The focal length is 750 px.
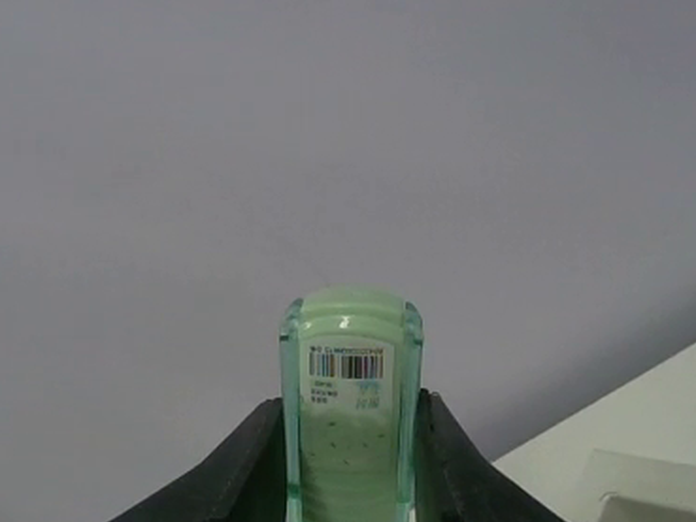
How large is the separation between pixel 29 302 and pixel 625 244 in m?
0.305

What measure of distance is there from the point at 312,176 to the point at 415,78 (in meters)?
0.065

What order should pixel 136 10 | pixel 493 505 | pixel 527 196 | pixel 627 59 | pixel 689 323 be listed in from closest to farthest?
pixel 493 505, pixel 136 10, pixel 627 59, pixel 527 196, pixel 689 323

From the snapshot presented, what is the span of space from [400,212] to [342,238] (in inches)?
1.24

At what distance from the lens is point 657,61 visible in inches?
13.66

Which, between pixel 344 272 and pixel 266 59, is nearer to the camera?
pixel 266 59

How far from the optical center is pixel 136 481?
430mm

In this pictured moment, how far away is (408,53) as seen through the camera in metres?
0.336

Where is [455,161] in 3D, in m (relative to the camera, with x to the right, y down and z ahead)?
(0.052, -0.047, 0.360)

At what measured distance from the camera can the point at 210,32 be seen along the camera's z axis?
0.326 meters

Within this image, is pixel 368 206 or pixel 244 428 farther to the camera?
pixel 368 206

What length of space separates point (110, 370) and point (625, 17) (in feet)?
1.003

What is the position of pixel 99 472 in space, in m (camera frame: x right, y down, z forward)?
(-0.143, 0.121, 0.425)

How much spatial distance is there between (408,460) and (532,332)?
0.931ft

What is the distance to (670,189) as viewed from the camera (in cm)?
37.6

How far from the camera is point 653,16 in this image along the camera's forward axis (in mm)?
338

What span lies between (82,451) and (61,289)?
103mm

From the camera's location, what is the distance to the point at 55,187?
34.9 cm

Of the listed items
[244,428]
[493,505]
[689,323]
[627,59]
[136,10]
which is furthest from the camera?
[689,323]

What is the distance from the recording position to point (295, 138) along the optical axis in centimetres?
34.8

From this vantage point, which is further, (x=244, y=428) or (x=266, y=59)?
(x=266, y=59)

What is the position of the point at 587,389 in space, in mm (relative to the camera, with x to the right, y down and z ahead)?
(140, 75, 426)

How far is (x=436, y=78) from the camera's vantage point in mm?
342
